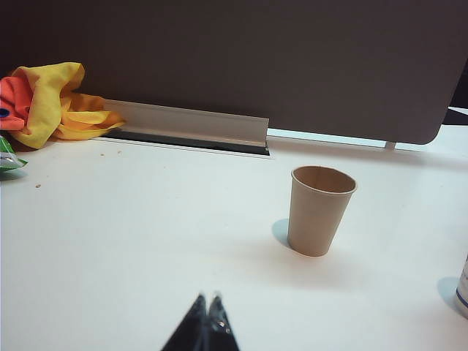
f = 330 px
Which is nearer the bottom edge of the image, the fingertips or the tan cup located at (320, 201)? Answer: the fingertips
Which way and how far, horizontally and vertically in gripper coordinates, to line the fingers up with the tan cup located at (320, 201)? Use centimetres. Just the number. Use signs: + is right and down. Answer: 9.3, 11.7
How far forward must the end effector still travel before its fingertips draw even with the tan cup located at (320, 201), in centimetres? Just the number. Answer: 23.5
